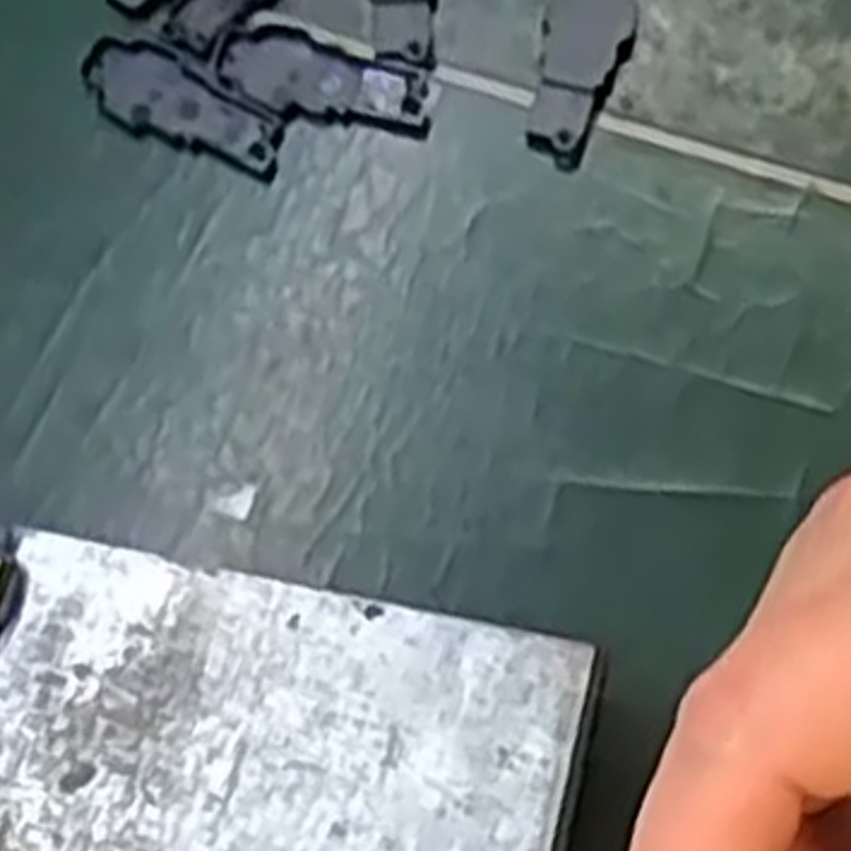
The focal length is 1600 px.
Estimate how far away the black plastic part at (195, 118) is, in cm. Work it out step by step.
Edges: (81, 67), (284, 138)
Real size ≈ 3.9 cm
Apparent size = √((284 − 81)² + (138 − 67)²) = 215 px
Depth = focal length × real size / apparent size = 1600 × 3.9 / 215 = 29.0 cm
